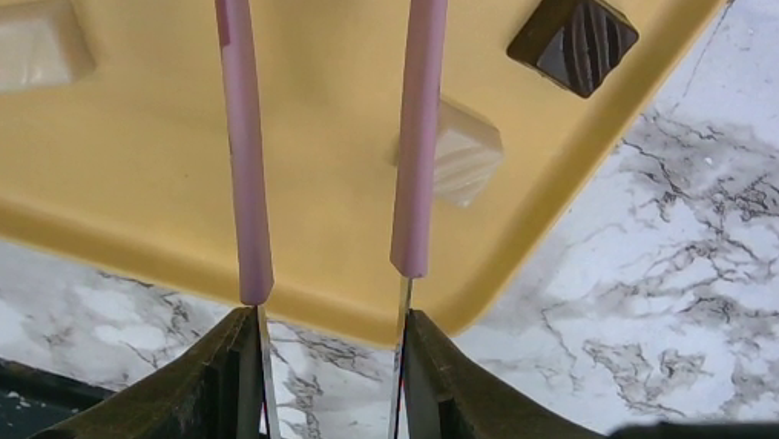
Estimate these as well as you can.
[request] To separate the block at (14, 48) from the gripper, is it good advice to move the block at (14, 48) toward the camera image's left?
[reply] yes
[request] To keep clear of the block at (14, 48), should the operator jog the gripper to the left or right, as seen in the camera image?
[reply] right
